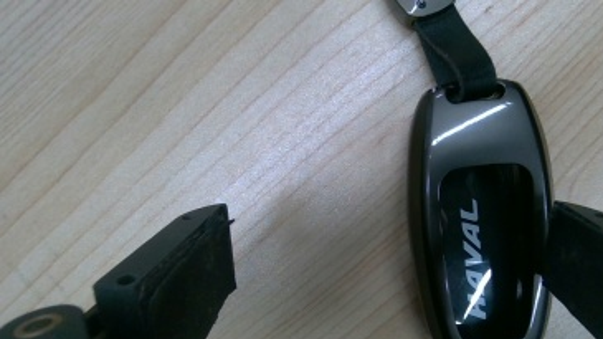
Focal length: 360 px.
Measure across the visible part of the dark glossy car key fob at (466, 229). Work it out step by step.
True size ≈ 3.4 cm
Edges: (412, 229), (546, 229)
Size in pixels = 546 − 412 = 134 px
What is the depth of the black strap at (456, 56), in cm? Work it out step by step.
True size ≈ 1.5 cm
Edges: (432, 66), (481, 46)
Size in pixels = √((481 − 432)² + (66 − 46)²) = 53 px
Depth = focal length × true size / size in pixels = 360 × 1.5 / 53 = 10.2 cm
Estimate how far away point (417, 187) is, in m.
0.103
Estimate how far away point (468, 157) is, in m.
0.099
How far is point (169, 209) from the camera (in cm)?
12.5
